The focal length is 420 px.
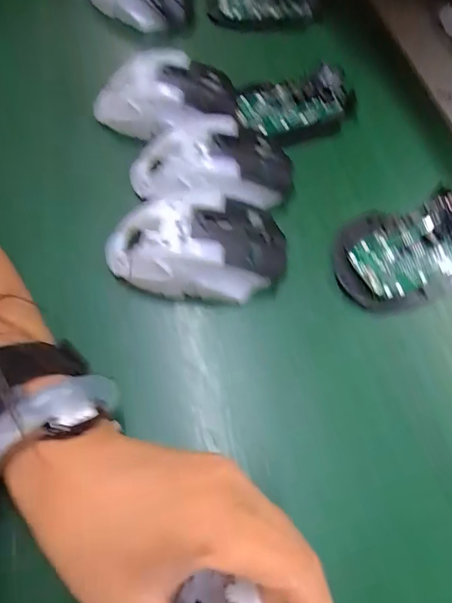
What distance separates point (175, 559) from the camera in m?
0.147

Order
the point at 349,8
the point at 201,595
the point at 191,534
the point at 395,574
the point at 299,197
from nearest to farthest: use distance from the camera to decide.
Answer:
the point at 191,534 → the point at 201,595 → the point at 395,574 → the point at 299,197 → the point at 349,8

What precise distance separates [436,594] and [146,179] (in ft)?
1.024

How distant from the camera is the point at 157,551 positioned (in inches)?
5.80

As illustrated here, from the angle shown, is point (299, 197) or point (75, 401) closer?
point (75, 401)

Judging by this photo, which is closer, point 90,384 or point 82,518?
point 82,518

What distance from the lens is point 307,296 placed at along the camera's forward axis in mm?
273

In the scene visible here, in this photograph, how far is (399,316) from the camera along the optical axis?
0.270 m

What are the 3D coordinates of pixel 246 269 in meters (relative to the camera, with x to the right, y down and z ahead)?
(0.013, -0.020, 0.259)

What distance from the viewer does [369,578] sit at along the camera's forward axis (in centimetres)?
25.6

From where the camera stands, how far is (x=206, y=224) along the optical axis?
0.841ft

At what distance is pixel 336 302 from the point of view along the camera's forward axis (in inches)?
10.74

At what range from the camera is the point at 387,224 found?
293 mm

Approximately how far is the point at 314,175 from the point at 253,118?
2.80 inches

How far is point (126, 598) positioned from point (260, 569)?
0.165 ft

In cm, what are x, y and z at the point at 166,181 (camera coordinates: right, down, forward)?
(-4.0, -8.1, 28.7)

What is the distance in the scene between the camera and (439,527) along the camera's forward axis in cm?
25.0

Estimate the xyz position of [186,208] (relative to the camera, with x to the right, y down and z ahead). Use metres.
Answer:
(-0.025, -0.058, 0.263)

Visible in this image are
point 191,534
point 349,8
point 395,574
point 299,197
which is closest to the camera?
point 191,534

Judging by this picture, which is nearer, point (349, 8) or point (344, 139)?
point (344, 139)

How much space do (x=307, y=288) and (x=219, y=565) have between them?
0.171 m

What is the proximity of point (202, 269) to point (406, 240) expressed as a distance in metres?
0.142

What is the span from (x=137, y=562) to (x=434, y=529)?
190mm
